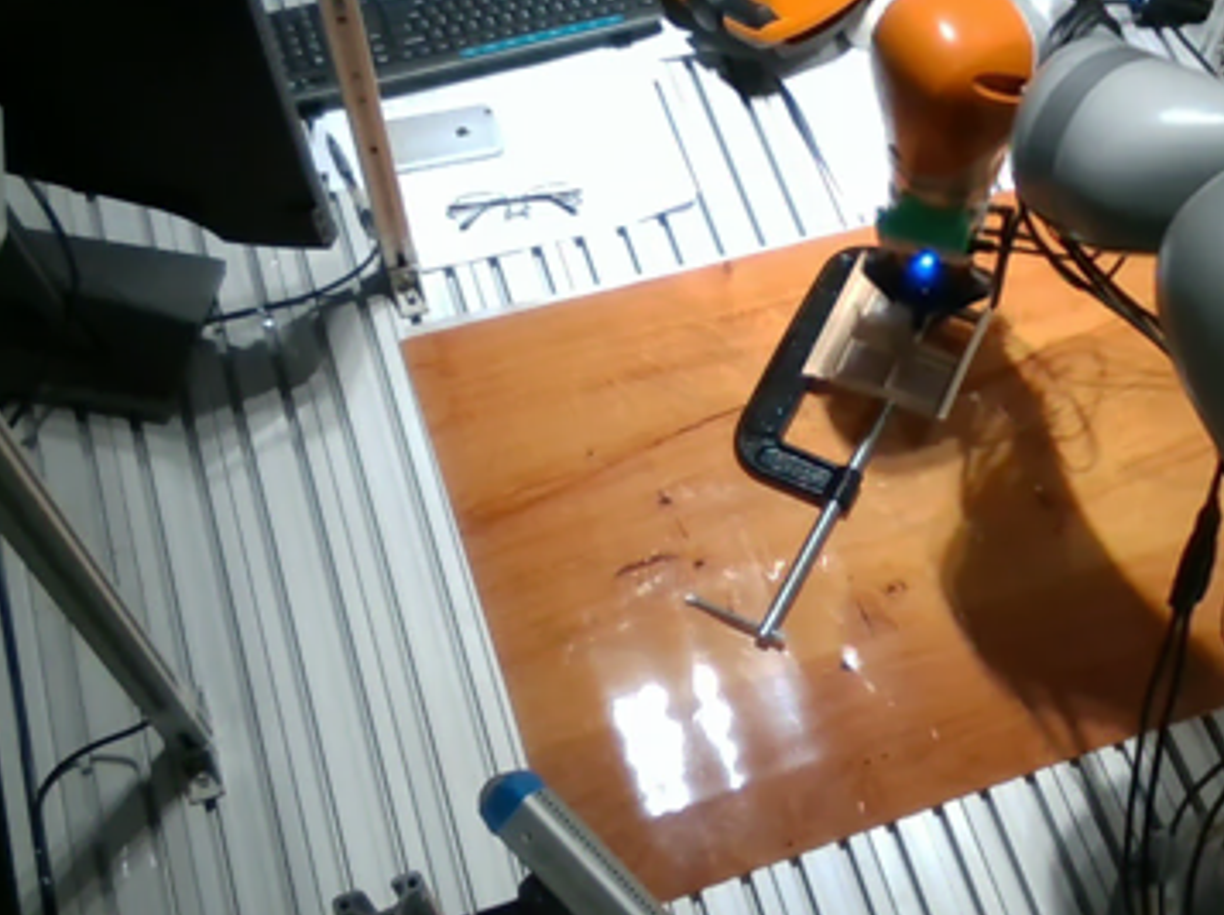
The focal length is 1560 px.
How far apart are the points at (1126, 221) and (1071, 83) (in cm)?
10.2
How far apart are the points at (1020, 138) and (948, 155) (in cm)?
16.3
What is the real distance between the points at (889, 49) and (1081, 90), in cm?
20.0
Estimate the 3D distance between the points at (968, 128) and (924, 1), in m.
0.100
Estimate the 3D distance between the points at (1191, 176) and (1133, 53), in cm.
10.7
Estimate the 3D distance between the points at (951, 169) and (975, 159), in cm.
2.4
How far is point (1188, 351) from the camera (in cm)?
90.5
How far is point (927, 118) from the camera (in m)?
1.184
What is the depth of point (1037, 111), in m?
1.057
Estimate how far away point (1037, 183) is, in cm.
106.8
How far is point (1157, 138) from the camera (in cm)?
100.0
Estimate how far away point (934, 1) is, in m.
1.155
